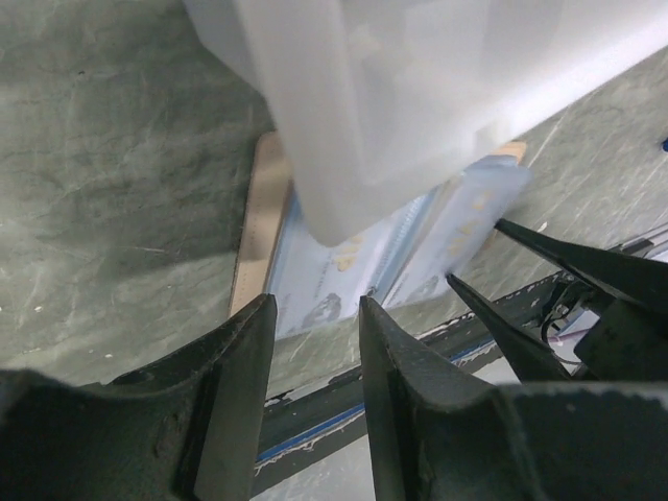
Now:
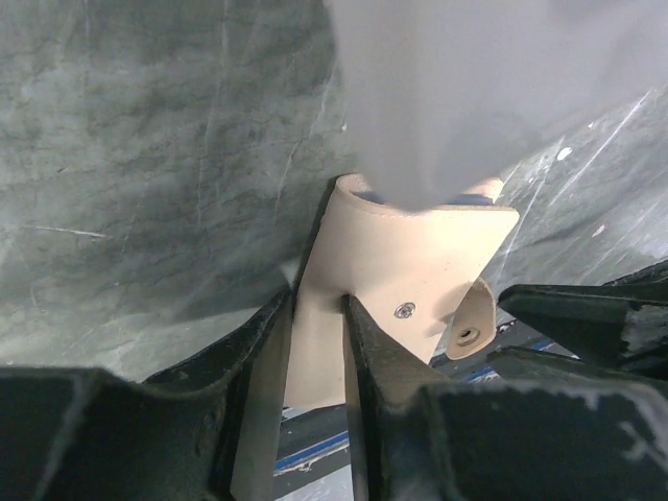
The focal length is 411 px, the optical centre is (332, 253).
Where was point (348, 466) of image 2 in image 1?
[345, 448]
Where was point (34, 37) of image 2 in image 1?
[135, 125]
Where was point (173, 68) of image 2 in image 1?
[216, 135]
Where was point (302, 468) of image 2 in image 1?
[305, 447]
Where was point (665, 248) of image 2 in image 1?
[606, 239]
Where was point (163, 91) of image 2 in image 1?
[209, 150]
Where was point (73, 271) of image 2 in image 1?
[141, 278]
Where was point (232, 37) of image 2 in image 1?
[254, 112]
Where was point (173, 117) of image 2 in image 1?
[215, 166]
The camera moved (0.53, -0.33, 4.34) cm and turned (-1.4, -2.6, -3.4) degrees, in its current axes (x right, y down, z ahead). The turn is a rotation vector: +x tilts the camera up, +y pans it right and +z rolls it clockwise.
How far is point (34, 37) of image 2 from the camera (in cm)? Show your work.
Match in image 1: (135, 125)
Lens distortion: small
With the camera's turn undone = (135, 125) rotated by (1.4, 2.6, 3.4) degrees = (164, 106)
Shift in x = 164 − 34 = 130 px
Pixels from centre = 164 − 332 = -168 px
Depth = (focal length × move right − pixels from centre × move ahead) ÷ shift = (411 × 0.53 − (-168) × 4.34) ÷ 130 = (217.83 − (-729.12)) ÷ 130 = 946.95 ÷ 130 = 7.3 cm
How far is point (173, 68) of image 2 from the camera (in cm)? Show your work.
Match in image 1: (216, 135)
Lens distortion: small
With the camera's turn undone = (216, 135) rotated by (1.4, 2.6, 3.4) degrees = (243, 119)
Shift in x = 243 − 173 = 70 px
Pixels from centre = 243 − 332 = -89 px
Depth = (focal length × move right − pixels from centre × move ahead) ÷ shift = (411 × 0.53 − (-89) × 4.34) ÷ 70 = (217.83 − (-386.26)) ÷ 70 = 604.09 ÷ 70 = 8.6 cm
